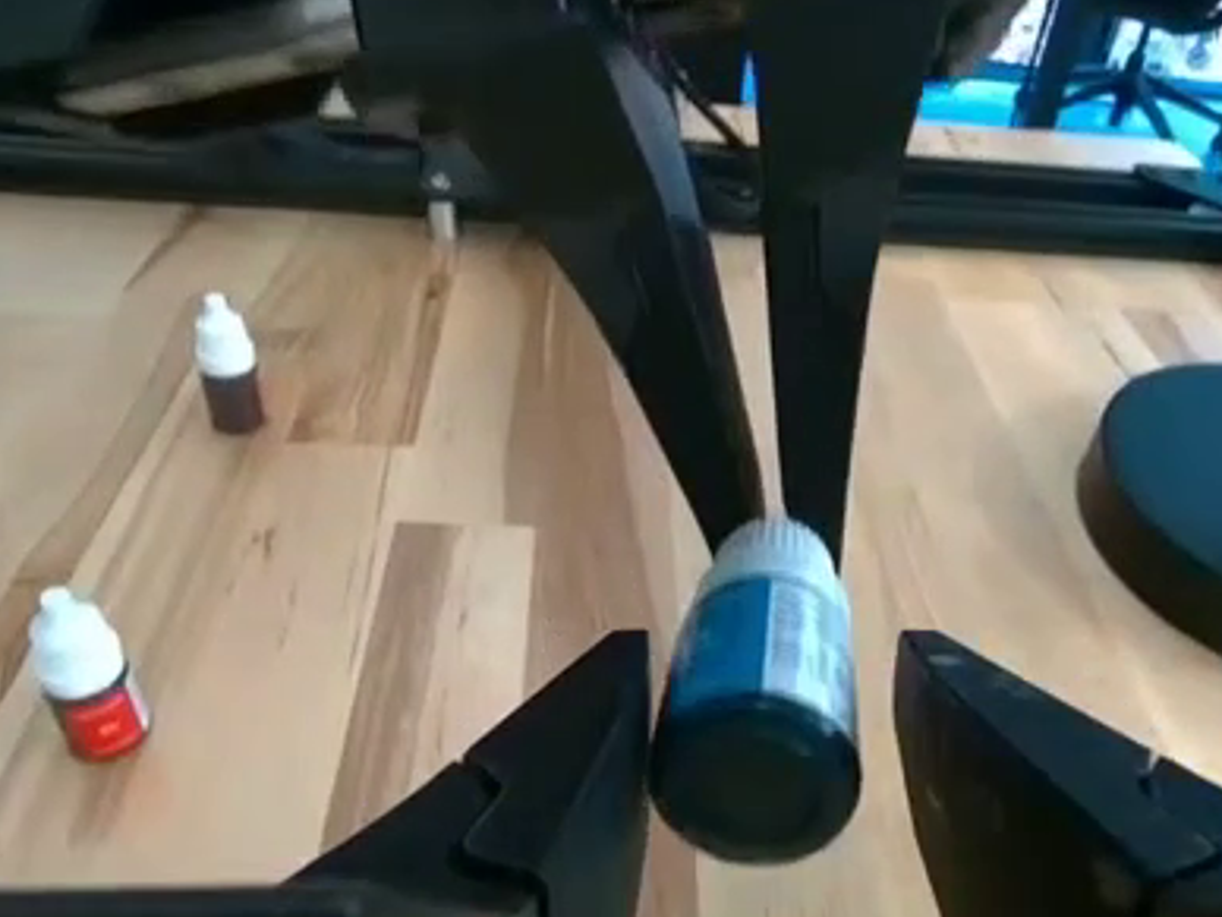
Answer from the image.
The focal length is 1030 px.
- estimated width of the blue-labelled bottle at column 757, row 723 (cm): 2
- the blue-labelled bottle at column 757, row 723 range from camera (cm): 9
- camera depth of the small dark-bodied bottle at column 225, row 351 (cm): 34
